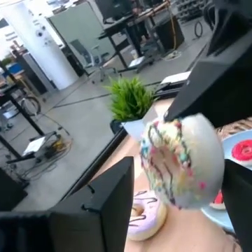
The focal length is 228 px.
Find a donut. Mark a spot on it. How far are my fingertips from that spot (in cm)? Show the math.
Where the fingertips would meet: at (179, 169), depth ≈ 11.0 cm
Donut: at (182, 157), depth ≈ 9.5 cm
Forward = object depth - fingertip depth = 9.5 - 11.0 = -1.5 cm
Right of the fingertips ≈ 0.0 cm
Down from the fingertips ≈ -0.7 cm
Straight-line distance = sqrt(forward^2 + right^2 + down^2) = sqrt((-1.5)^2 + 0.0^2 + (-0.7)^2) = 1.7 cm
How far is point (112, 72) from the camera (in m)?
4.053
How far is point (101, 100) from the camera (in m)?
3.851
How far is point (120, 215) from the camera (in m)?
0.083
